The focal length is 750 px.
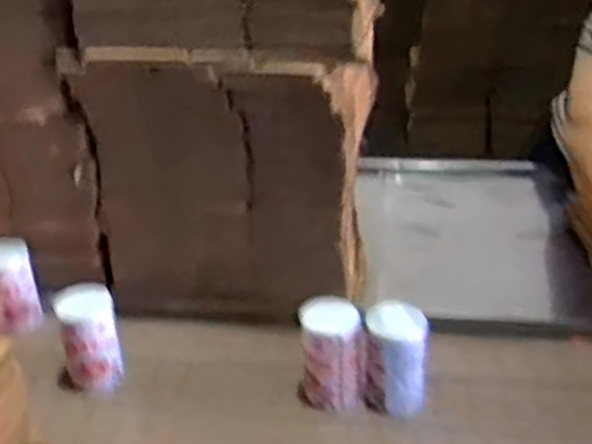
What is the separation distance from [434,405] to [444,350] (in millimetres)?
89

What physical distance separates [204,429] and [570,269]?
0.610 m

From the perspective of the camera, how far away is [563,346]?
2.967 ft

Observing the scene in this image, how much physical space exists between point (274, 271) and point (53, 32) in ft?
1.319

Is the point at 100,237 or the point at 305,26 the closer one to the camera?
the point at 305,26

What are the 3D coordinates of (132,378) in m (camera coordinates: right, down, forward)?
(-0.196, 0.187, 0.891)

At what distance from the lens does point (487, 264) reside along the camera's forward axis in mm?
1238

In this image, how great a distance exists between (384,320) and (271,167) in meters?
0.231

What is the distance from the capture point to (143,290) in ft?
3.366

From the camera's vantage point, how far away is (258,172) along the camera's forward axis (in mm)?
909

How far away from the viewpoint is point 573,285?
1.122m

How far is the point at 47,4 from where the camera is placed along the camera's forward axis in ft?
2.816

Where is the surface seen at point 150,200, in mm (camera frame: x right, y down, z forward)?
(-187, -27, 961)

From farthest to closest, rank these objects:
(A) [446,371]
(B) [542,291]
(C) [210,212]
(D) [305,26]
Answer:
(B) [542,291] → (C) [210,212] → (A) [446,371] → (D) [305,26]

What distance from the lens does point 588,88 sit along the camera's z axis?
2.981 ft

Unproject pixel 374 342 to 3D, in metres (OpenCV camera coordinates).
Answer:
(0.084, 0.129, 0.802)

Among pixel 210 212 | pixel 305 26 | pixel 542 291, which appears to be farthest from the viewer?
pixel 542 291

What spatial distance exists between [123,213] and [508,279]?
63.8 centimetres

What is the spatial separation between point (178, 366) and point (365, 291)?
33.6 centimetres

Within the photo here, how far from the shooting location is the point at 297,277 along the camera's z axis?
0.990m

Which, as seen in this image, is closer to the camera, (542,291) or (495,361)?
(495,361)

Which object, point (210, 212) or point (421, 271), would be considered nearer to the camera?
point (210, 212)

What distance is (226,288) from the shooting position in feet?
3.334
